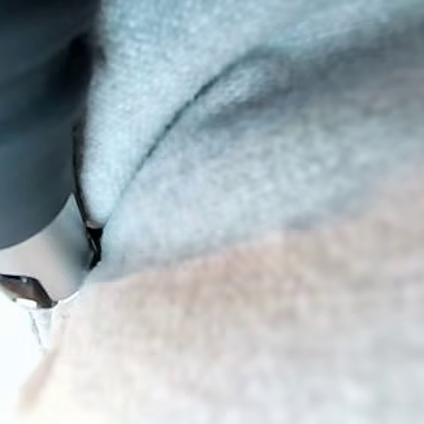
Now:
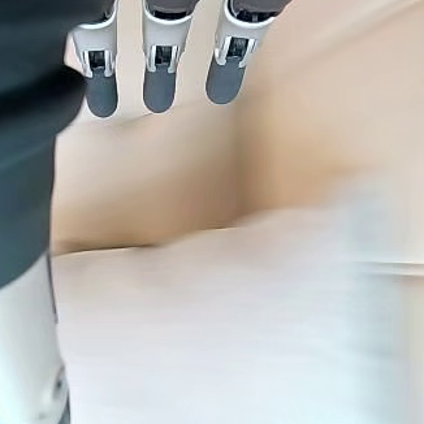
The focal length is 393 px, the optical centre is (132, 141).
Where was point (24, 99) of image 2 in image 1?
on the gripper
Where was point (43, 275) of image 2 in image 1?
on the gripper
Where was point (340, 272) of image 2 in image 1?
out of view
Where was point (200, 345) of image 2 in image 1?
out of view
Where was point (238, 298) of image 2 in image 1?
out of view
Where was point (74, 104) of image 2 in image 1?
on the gripper
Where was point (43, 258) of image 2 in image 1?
on the gripper
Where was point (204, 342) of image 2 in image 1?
out of view
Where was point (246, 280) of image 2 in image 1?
out of view
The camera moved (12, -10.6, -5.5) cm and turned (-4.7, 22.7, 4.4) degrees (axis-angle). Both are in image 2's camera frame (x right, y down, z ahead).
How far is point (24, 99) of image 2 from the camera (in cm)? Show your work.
Match in image 1: it moves with the camera, so can't triangulate
Depth by eye ≈ 6.5 cm
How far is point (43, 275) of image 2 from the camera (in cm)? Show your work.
Match in image 1: it moves with the camera, so can't triangulate
Depth by eye ≈ 9.0 cm
